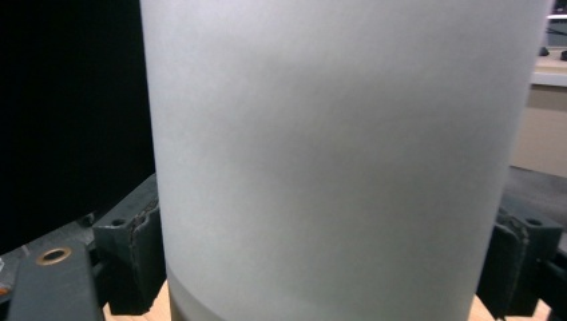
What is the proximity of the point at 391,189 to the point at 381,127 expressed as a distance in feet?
0.033

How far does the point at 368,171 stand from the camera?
0.045m

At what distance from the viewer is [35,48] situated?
0.914 m

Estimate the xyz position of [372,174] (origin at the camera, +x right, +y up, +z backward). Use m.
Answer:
(0.014, -0.002, -0.045)

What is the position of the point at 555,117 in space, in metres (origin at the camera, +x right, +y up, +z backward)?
(1.011, 0.164, -1.066)

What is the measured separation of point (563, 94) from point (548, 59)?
0.766 ft

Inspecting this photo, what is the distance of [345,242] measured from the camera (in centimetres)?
4.9

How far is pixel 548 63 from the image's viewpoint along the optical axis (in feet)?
3.653

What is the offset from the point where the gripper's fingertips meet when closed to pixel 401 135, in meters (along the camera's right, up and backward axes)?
(0.009, 0.012, 0.069)

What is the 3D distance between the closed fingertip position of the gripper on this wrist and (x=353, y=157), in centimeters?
6.9

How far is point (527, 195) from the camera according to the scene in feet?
5.035

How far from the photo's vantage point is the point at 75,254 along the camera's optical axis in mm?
63

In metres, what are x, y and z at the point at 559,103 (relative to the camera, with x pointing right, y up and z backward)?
(1.002, 0.208, -1.043)

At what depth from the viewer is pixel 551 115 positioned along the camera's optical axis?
3.514ft

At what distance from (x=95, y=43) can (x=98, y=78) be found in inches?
4.62

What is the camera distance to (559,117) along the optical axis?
41.68 inches

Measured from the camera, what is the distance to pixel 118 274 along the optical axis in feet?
0.222

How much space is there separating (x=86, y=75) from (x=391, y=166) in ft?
4.057

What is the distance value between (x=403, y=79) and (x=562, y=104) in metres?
1.421

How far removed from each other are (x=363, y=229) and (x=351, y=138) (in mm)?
16
